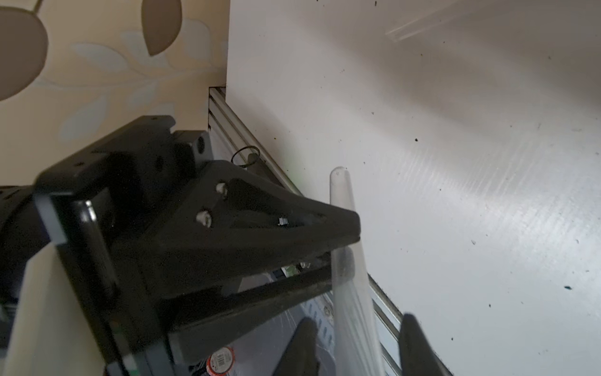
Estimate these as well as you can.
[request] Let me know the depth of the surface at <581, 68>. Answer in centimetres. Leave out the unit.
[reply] 13
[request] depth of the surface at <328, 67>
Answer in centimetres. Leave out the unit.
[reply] 30
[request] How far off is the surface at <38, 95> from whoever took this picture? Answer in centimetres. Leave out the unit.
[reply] 53
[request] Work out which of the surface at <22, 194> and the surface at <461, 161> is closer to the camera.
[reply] surface at <22, 194>
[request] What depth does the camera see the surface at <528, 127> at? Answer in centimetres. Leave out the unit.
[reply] 16
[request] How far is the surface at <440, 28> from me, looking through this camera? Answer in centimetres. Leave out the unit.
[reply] 19
